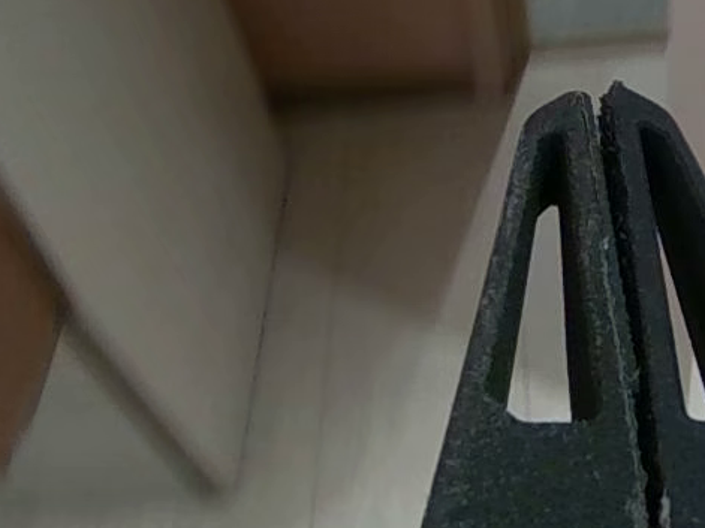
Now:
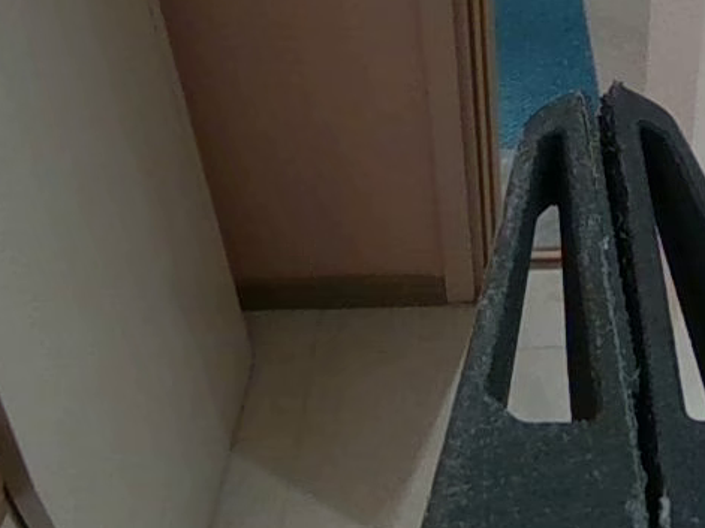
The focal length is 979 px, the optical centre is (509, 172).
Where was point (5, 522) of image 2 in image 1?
[61, 337]
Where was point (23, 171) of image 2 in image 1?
out of view
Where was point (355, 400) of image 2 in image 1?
[391, 196]
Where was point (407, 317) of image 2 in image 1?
[437, 111]
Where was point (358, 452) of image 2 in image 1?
[397, 246]
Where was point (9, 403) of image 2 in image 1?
[43, 229]
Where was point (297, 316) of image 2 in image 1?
[326, 115]
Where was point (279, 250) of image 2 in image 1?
[301, 50]
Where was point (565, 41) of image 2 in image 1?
out of view
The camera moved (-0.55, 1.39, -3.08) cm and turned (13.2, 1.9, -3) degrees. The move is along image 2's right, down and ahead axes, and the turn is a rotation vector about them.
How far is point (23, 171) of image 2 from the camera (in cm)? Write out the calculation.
Same point in image 1: out of view, so can't triangulate
Estimated depth: about 68.1 cm
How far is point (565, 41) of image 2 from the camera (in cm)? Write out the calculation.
Same point in image 1: out of view, so can't triangulate
Estimated depth: about 175.5 cm
